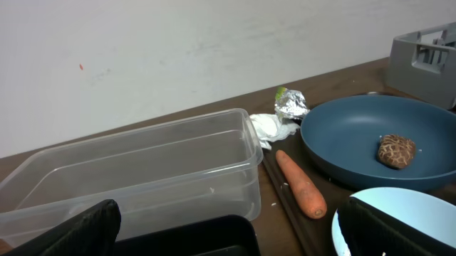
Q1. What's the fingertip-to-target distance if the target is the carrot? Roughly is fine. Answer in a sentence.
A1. Right now, the carrot is 8 inches from the gripper tips.

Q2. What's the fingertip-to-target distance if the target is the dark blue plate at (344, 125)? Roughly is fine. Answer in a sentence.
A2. Right now, the dark blue plate is 14 inches from the gripper tips.

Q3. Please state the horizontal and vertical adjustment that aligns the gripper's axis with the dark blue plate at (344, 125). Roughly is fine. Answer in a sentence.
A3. The sideways and vertical offset from the gripper's axis to the dark blue plate at (344, 125) is 8 inches right and 4 inches down.

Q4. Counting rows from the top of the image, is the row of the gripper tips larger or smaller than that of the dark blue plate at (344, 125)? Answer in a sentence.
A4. The row number is larger for the gripper tips.

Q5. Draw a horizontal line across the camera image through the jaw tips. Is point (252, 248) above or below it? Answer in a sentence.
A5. In the camera image, point (252, 248) is below the jaw tips.

